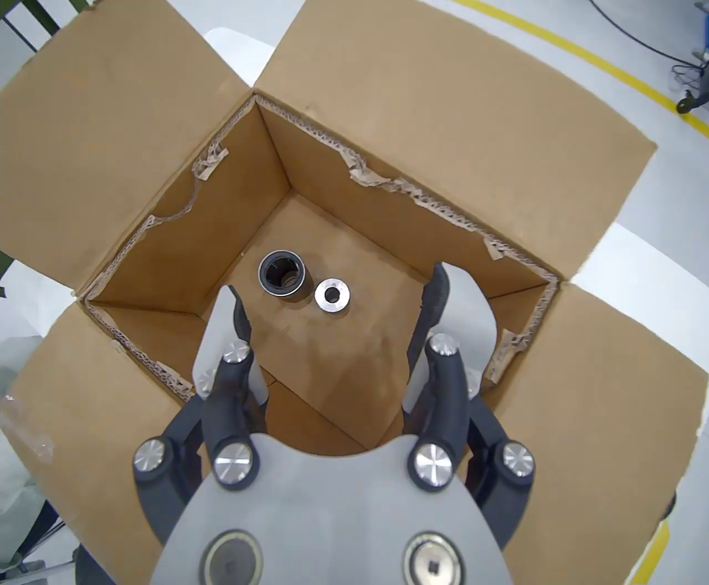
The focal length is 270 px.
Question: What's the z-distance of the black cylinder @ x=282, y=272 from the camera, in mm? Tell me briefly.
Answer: It's about 310 millimeters away.

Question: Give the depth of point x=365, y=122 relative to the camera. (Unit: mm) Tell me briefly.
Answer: Point x=365, y=122 sits about 204 millimeters away.

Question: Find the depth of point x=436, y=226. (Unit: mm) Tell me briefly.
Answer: Roughly 222 millimeters from the viewpoint.

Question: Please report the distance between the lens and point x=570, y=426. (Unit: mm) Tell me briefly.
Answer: Around 161 millimeters.

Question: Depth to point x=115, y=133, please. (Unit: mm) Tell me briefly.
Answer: Roughly 185 millimeters.

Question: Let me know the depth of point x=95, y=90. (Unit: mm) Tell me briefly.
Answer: 172 millimeters from the camera.

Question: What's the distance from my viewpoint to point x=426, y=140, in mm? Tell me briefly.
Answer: It's roughly 195 millimeters from the lens.

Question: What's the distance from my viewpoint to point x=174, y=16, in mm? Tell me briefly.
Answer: The camera is 182 millimeters from point x=174, y=16.

